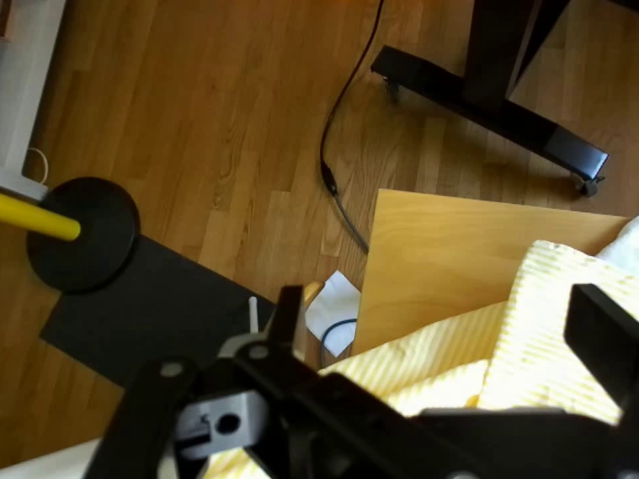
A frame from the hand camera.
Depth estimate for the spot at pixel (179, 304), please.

Its depth is about 139.4 centimetres.

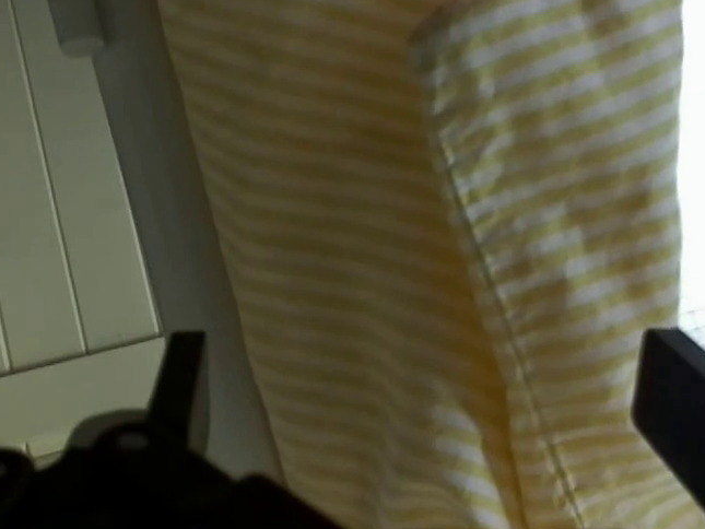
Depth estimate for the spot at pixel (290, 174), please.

Its depth is about 24.3 centimetres.

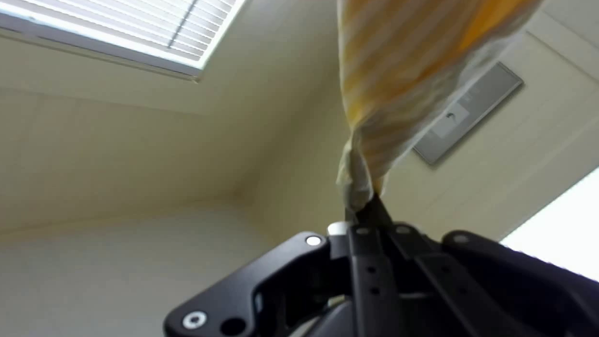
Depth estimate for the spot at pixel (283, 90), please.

Its depth is about 164.7 centimetres.

